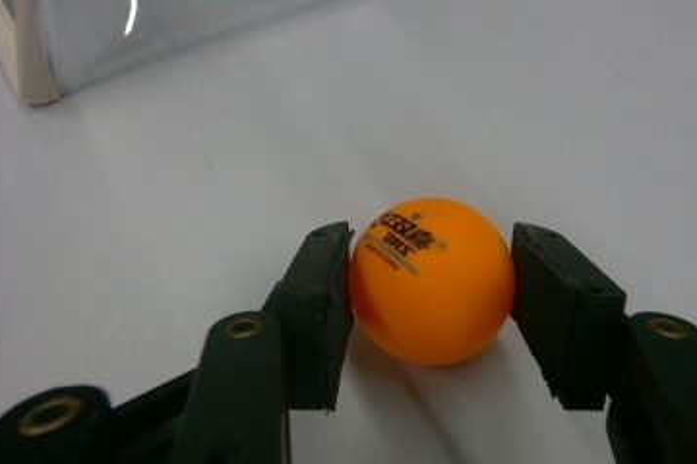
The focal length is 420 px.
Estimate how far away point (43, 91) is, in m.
0.134
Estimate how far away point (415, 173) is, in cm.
13.9
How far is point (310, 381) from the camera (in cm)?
6.9
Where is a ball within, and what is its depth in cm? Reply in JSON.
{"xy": [432, 265], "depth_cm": 7.1}
